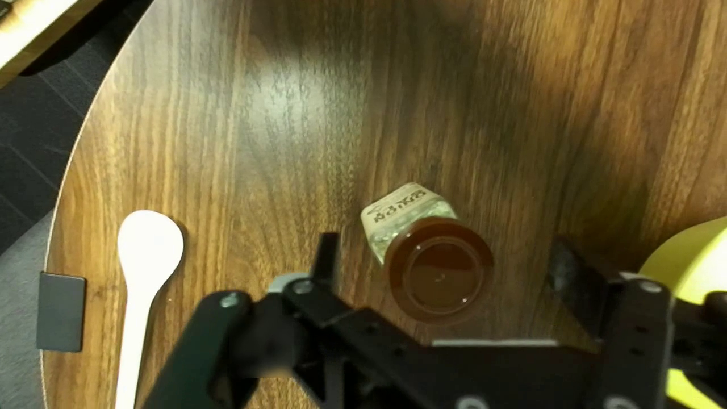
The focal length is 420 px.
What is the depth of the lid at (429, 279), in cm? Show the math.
Physical span: about 4.1 cm
Endpoints: (407, 313), (466, 226)
Apparent span = sqrt((466 - 407)^2 + (313 - 226)^2) = 105 px
Distance from the camera = focal length * physical span / apparent span = 420 * 4.1 / 105 = 16.4 cm
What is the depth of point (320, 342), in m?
0.098
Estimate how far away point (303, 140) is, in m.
0.258
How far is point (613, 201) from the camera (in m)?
0.280
